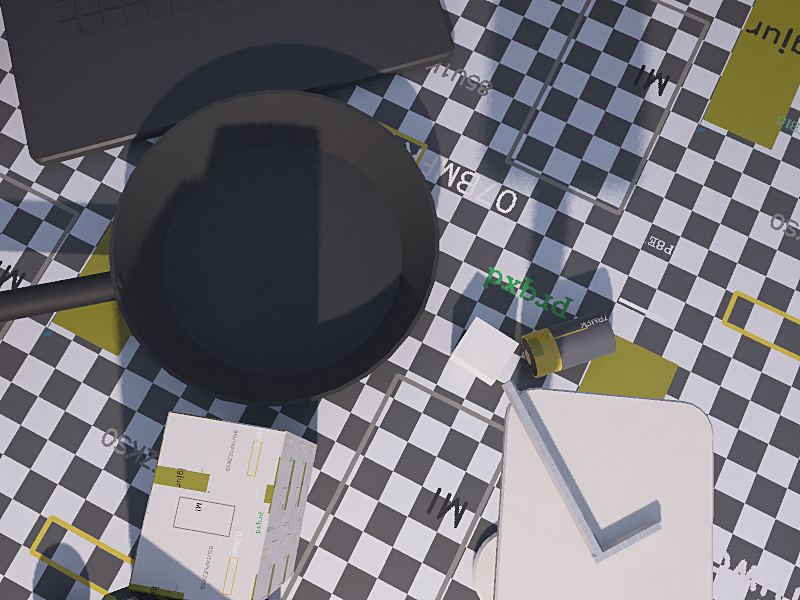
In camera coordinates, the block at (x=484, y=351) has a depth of 57.8 cm.
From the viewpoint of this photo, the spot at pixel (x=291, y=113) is 61.8 cm away.
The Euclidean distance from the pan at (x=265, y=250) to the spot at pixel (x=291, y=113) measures 10.8 cm.
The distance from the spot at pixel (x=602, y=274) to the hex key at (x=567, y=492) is 31.5 cm.
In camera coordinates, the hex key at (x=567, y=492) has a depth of 33.4 cm.
